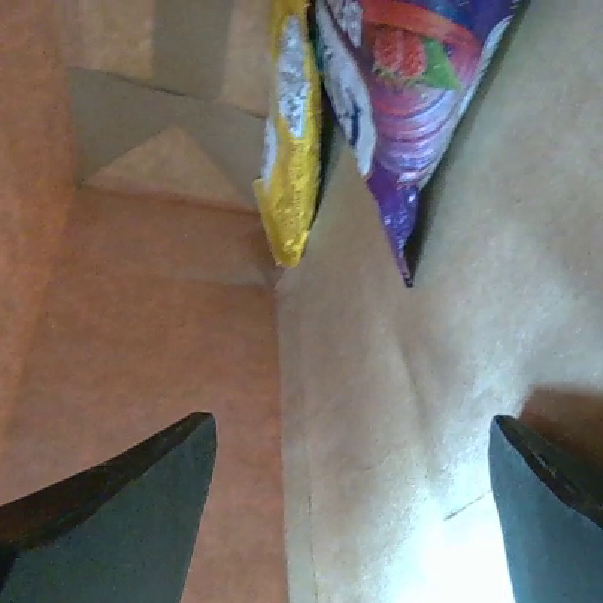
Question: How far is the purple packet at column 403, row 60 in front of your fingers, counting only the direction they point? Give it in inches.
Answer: 2.9

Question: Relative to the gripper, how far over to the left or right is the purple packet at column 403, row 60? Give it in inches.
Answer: right: 0.5

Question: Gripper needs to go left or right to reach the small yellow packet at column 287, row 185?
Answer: left

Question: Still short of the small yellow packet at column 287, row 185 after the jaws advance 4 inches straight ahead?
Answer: Yep.

